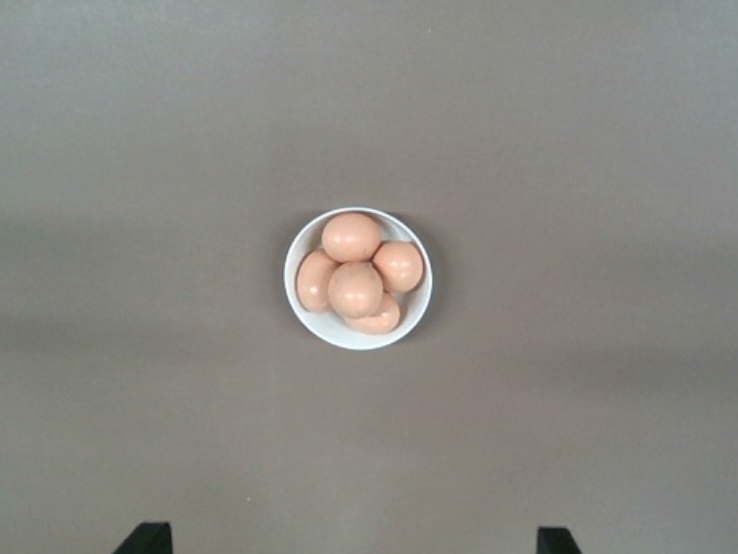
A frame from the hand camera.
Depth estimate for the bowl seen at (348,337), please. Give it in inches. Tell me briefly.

The bowl seen at (348,337) lies at roughly 20.8 inches from the camera.

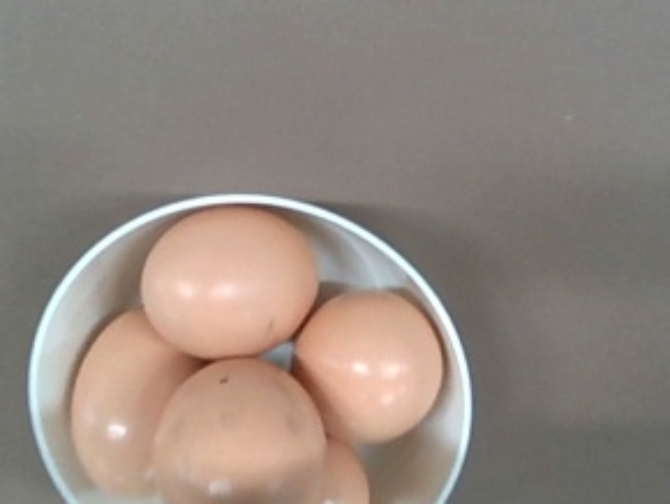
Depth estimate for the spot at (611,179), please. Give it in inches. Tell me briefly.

The spot at (611,179) lies at roughly 10.5 inches from the camera.

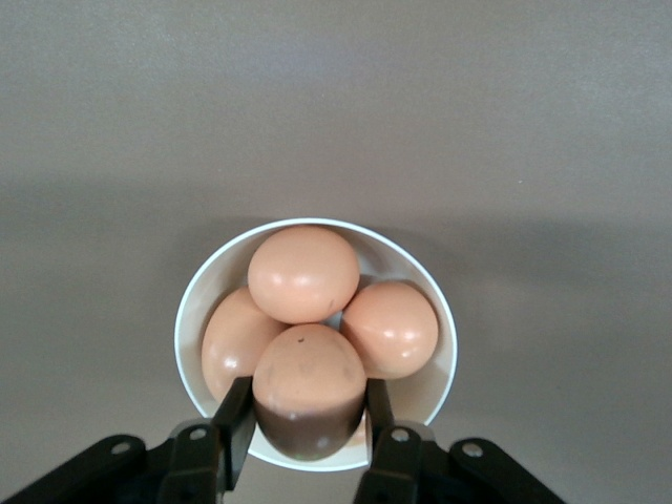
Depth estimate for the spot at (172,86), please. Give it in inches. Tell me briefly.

The spot at (172,86) lies at roughly 7.3 inches from the camera.

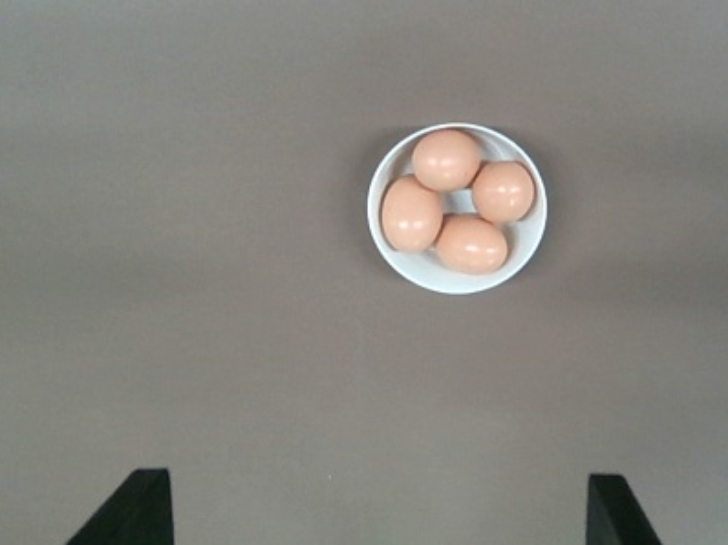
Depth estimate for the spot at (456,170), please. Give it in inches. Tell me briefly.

The spot at (456,170) lies at roughly 18.0 inches from the camera.

